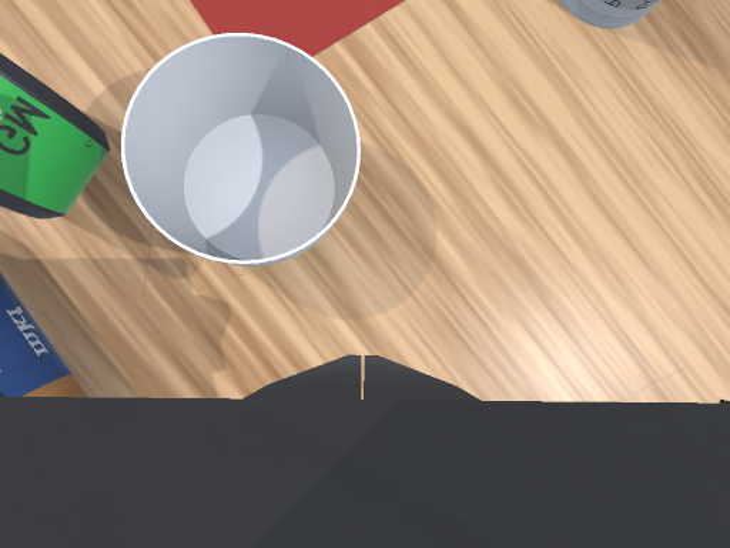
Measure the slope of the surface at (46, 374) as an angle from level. Approx. 71°.
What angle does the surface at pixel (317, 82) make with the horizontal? Approx. 88°.
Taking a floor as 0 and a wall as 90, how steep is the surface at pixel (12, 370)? Approx. 50°.
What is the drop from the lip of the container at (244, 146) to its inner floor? Approx. 5.3 centimetres.
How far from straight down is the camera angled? Approx. 7°.
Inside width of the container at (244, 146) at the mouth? Approx. 6.8 centimetres.
